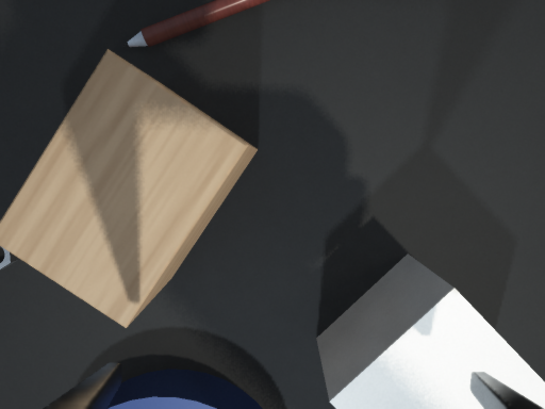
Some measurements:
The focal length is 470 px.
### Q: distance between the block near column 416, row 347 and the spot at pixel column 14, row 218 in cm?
13

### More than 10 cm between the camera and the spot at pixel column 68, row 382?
yes

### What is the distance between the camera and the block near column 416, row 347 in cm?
15

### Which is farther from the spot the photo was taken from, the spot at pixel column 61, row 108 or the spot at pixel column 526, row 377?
spot at pixel column 61, row 108

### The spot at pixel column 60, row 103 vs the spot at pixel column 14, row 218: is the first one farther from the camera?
yes

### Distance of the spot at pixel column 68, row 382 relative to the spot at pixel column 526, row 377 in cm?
18

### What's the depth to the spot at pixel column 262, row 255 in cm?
20

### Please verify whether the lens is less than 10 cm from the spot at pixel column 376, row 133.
no

